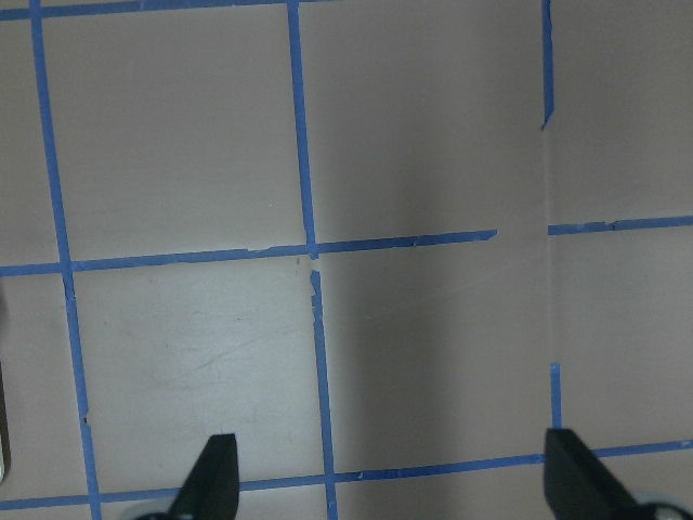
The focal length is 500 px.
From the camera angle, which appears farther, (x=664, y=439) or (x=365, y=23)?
(x=664, y=439)

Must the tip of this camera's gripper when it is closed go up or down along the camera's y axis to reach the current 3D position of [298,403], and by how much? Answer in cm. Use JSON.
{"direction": "down", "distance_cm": 8.6}

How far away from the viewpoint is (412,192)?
0.493 meters

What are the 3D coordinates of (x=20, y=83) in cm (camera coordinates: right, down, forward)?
(-30.8, -16.7, 46.7)

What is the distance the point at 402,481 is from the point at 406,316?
174 millimetres

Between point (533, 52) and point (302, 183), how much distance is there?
0.840 ft

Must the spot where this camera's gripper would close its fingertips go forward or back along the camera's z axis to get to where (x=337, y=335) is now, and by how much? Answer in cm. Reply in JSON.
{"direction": "forward", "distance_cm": 34.3}

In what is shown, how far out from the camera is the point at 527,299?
508 mm

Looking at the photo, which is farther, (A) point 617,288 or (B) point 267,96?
(A) point 617,288

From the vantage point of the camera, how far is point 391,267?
0.499 m

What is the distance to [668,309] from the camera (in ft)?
1.689

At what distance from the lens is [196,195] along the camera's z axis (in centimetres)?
48.4

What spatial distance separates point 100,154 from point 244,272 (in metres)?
0.175

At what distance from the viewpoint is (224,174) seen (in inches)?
19.04

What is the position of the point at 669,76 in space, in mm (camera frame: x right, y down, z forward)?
(315, -183, 492)

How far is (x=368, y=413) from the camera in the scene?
0.512 m

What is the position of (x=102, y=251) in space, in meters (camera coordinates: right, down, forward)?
(-0.239, -0.010, 0.486)

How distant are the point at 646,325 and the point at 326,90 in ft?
1.318

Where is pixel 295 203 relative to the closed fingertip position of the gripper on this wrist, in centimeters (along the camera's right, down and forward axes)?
(-6.5, -11.5, 32.9)

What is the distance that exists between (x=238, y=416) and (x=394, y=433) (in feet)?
0.524

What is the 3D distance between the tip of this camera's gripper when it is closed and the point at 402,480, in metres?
0.401

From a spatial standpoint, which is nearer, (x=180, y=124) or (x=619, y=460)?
(x=180, y=124)

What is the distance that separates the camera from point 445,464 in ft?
1.710

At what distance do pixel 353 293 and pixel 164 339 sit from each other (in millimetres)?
193

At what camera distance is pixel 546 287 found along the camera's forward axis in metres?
0.507
